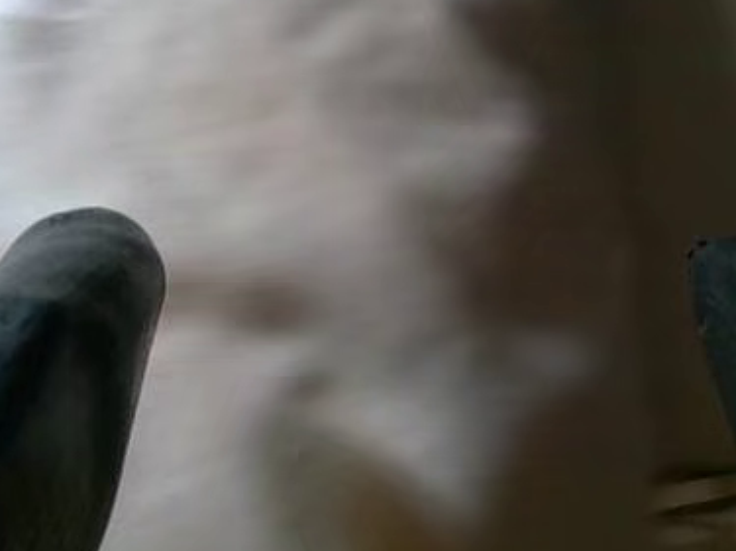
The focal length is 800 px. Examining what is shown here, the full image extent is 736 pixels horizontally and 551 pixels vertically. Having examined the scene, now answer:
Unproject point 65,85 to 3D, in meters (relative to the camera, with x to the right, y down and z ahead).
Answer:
(-0.065, -0.041, 0.170)

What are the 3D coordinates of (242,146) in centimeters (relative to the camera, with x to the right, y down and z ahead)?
(-2.4, -2.5, 15.4)

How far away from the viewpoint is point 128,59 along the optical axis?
169mm

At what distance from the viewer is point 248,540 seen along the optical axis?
12.4cm

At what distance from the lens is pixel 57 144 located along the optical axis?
0.539 feet

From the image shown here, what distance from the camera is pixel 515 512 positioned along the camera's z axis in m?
0.13

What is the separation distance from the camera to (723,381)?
0.09 metres

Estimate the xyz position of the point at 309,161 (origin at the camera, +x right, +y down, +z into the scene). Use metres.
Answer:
(-0.011, -0.022, 0.150)

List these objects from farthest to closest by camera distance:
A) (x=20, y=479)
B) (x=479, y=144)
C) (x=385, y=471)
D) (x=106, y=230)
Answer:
(x=479, y=144), (x=385, y=471), (x=106, y=230), (x=20, y=479)

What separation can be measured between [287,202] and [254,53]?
3.8 centimetres

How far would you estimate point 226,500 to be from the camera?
0.13m

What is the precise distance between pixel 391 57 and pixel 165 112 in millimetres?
48

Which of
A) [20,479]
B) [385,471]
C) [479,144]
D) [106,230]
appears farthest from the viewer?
[479,144]

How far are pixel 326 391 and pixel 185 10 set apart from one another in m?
0.09

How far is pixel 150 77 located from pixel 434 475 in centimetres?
10.2

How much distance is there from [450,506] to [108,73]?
0.12 m

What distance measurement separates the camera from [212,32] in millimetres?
167

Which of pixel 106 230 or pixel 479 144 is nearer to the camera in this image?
pixel 106 230

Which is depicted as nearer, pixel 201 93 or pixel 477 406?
pixel 477 406

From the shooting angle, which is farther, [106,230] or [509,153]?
[509,153]

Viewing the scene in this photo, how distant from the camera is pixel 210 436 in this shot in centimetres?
13.1

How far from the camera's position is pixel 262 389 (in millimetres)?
133
